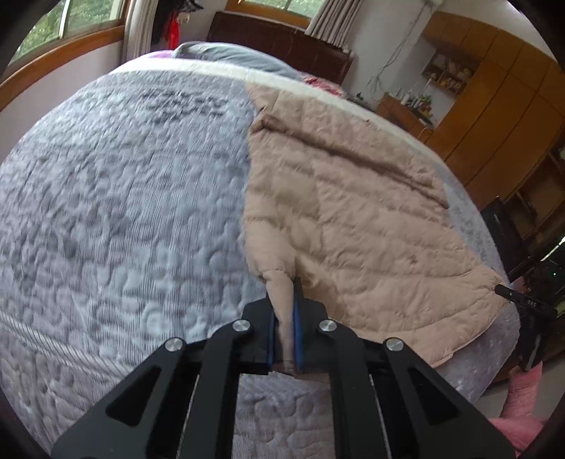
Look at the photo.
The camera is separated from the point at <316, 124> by three hundred forty-seven millimetres.
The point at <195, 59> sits six hundred ninety-three millimetres from the camera.
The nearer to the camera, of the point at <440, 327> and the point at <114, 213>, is the point at <114, 213>.
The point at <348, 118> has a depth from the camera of four hundred fourteen millimetres.
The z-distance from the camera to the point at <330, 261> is two hundred nine millimetres.
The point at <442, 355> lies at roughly one hundred sixty-seven millimetres from the camera.
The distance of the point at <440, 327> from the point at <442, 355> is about forty millimetres.
